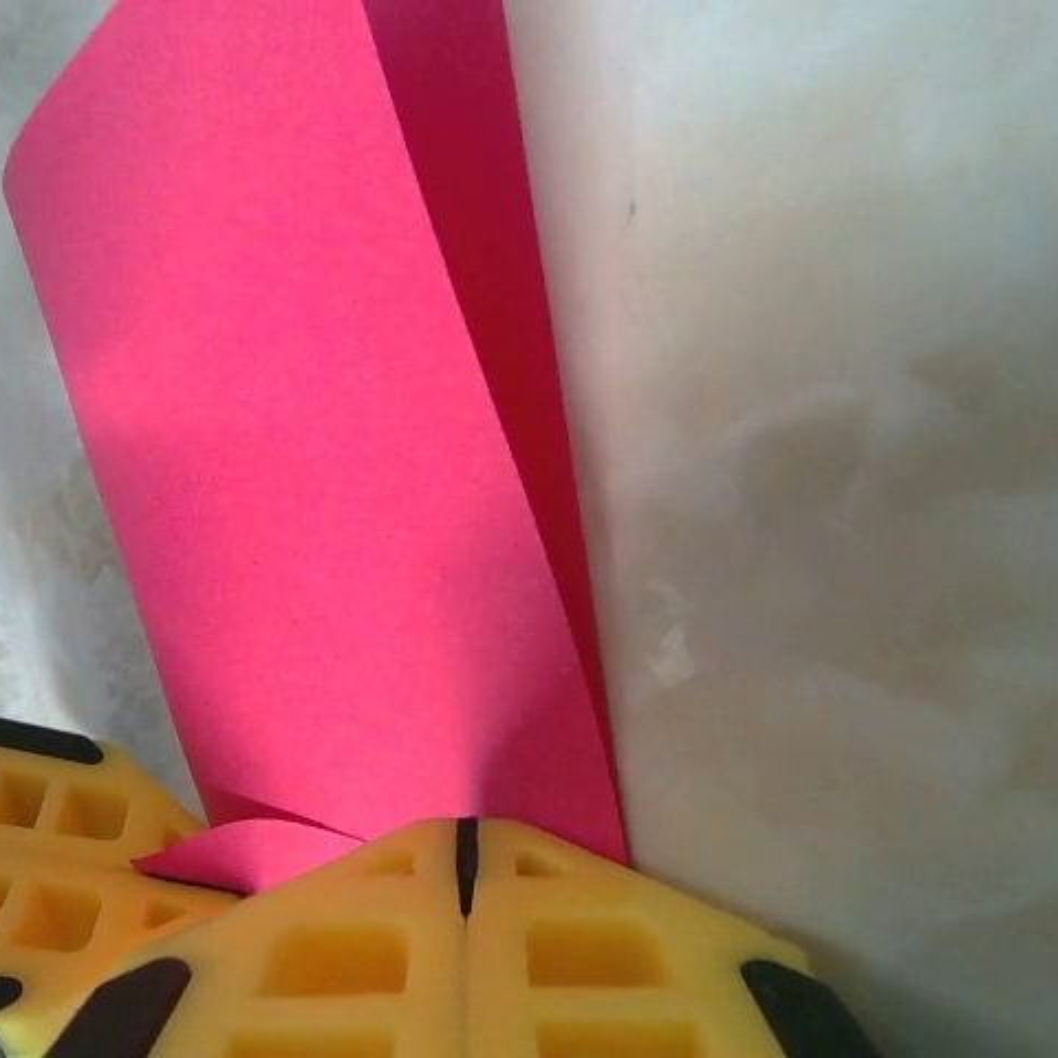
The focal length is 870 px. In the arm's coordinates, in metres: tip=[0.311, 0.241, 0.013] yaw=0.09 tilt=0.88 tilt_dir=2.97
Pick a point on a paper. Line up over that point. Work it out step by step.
Paper: at (373, 666)
Spot straight below the gripper: (492, 854)
Error right in the picture ≈ -0.020 m
Error up in the picture ≈ 0.017 m
Picture right, in the arm's axes = (cos(yaw), sin(yaw)) = (cos(0.09), sin(0.09)) = (0.996, 0.090)
Picture up, in the arm's axes = (-sin(yaw), cos(yaw)) = (-0.090, 0.996)
Move = error right × picture right + error up × picture up = -0.020 × (0.996, 0.090) + 0.017 × (-0.090, 0.996) = (-0.021, 0.015) m
New position = tip + move = (0.311, 0.241) + (-0.021, 0.015) = (0.290, 0.256) m
Distance to move = √((-0.021)² + 0.015²) = 0.026 m
Lined up to begin with (within 0.02 m)? 0.026 ≥ 0.02, so no
